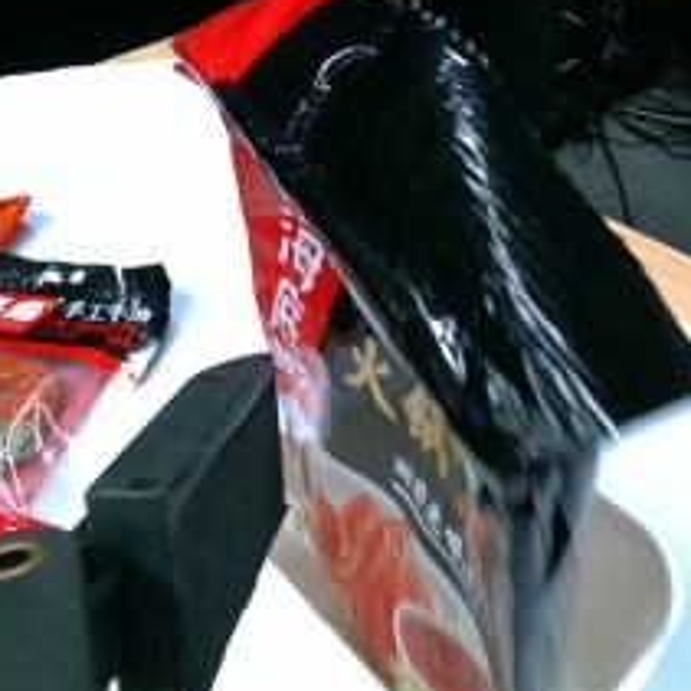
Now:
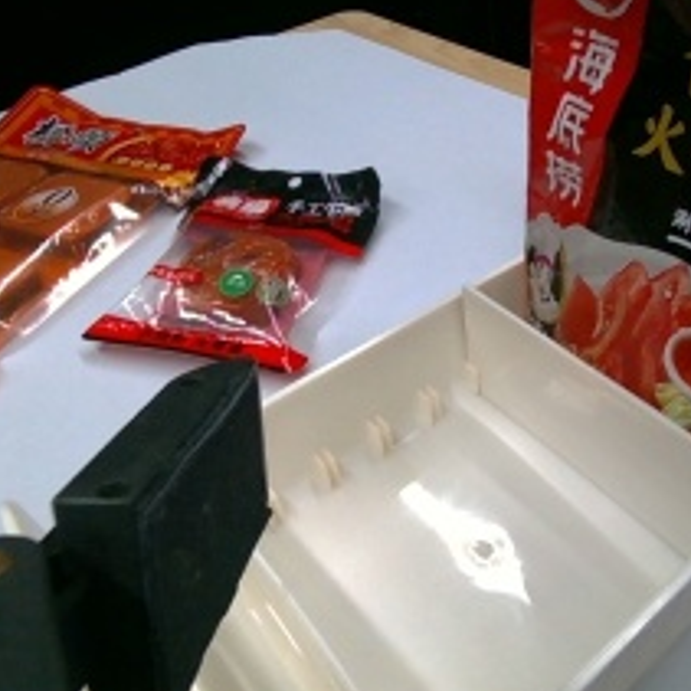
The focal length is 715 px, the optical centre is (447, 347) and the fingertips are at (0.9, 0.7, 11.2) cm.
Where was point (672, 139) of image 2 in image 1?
[380, 378]
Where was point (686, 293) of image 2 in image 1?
[409, 560]
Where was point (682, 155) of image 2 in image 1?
[392, 399]
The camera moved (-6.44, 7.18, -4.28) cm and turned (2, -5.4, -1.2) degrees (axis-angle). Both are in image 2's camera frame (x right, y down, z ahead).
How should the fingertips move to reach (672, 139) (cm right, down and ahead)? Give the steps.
Match in image 1: (380, 378)
Lens distortion: small
Corrected for the turn = (380, 378) rotated by (-2, 5.4, 1.2) degrees = (447, 402)
Shift in y = 402 - 139 = 263 px
Pixels from centre = 402 - 347 = 55 px
Depth = (focal length * move down - pixels from centre * move ahead) / shift = (715 * 7.18 - 55 * (-4.28)) / 263 = (5133.7 - (-235.4)) / 263 = 5369.1 / 263 = 20.4 cm
Right of the camera = (x - centre x) * depth / focal length = (672 - 447) * 20.4 / 715 = 6.4 cm
Down from the camera = (y - centre y) * depth / focal length = (139 - 347) * 20.4 / 715 = -5.9 cm
From the fingertips = (right, down, depth) - fingertips = (6.4, -5.9, 20.4) - (0.9, 0.7, 11.2) = (5.5, -6.6, 9.2) cm
Is that point where the fingertips would close? no
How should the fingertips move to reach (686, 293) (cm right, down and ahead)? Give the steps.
Match in image 1: (409, 560)
Lens distortion: small
Corrected for the turn = (409, 560) rotated by (-2, 5.4, 1.2) degrees = (472, 587)
Shift in y = 587 - 293 = 294 px
Pixels from centre = 587 - 347 = 240 px
Depth = (focal length * move down - pixels from centre * move ahead) / shift = (715 * 7.18 - 240 * (-4.28)) / 294 = (5133.7 - (-1027.2)) / 294 = 6160.9 / 294 = 21.0 cm
Right of the camera = (x - centre x) * depth / focal length = (686 - 447) * 21.0 / 715 = 7.0 cm
Down from the camera = (y - centre y) * depth / focal length = (293 - 347) * 21.0 / 715 = -1.6 cm
From the fingertips = (right, down, depth) - fingertips = (7.0, -1.6, 21.0) - (0.9, 0.7, 11.2) = (6.1, -2.3, 9.8) cm
Is that point where the fingertips would close? no
